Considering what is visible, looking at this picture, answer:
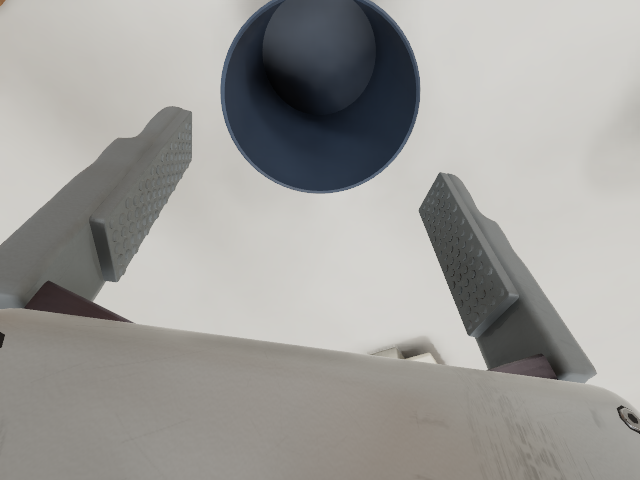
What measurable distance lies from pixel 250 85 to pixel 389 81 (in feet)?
0.297

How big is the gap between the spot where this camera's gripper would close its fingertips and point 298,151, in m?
0.092

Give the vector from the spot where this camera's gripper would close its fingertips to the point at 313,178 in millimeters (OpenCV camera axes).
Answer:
(-3, -7, 66)

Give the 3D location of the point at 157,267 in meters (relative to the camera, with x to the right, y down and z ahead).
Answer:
(-0.203, 0.034, 0.411)

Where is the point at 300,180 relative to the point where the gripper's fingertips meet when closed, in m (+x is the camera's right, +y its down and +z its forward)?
(-0.011, -0.005, 0.061)

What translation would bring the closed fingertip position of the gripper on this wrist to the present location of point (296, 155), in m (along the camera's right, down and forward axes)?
(-0.015, -0.026, 0.081)

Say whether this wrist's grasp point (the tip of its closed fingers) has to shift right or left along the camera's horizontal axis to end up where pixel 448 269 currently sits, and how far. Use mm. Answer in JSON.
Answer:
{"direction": "right", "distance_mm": 50}

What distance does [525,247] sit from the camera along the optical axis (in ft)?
1.292

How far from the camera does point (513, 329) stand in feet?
0.305

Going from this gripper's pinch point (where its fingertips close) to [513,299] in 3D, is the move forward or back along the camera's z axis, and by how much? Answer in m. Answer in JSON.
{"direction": "back", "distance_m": 0.049}

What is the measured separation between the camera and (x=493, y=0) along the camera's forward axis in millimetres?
236

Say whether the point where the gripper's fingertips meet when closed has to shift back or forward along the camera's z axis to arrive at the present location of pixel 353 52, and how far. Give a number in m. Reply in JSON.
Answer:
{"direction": "forward", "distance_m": 0.106}

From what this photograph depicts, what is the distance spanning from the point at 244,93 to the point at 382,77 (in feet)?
0.321

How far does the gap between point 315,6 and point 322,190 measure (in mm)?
137

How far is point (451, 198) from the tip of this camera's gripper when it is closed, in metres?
0.057

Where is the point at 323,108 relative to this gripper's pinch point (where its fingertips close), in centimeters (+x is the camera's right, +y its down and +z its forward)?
(0.4, -7.8, 13.3)

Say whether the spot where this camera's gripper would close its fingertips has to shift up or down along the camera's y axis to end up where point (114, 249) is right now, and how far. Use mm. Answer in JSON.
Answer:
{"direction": "down", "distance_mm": 34}

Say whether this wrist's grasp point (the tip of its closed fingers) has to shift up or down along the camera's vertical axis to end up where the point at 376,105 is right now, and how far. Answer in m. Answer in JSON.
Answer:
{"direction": "up", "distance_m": 0.063}

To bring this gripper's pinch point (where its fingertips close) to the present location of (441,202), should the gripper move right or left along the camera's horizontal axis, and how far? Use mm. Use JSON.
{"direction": "right", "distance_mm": 52}

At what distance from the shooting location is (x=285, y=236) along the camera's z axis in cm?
38.0
